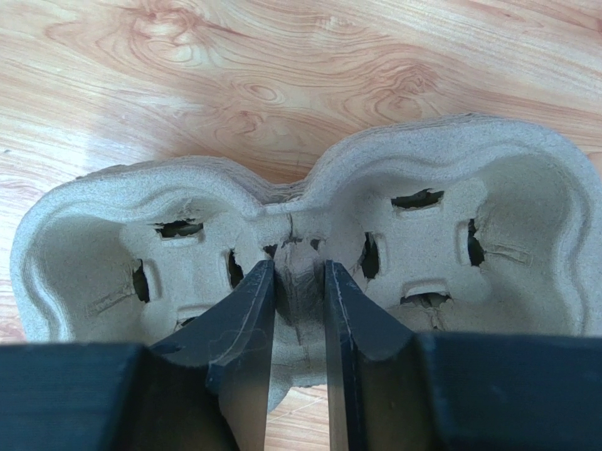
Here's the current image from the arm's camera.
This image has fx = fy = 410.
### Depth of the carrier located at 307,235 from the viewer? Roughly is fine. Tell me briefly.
About 14 centimeters.

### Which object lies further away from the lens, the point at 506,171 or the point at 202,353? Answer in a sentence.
The farther one is the point at 506,171.

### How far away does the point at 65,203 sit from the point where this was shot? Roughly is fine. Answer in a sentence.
Its depth is about 14 centimeters.

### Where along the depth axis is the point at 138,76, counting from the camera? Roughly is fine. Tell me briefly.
Somewhere near 20 centimeters.

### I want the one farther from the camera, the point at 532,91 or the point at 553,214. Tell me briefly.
Probably the point at 532,91.

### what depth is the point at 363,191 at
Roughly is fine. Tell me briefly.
15 centimeters from the camera.

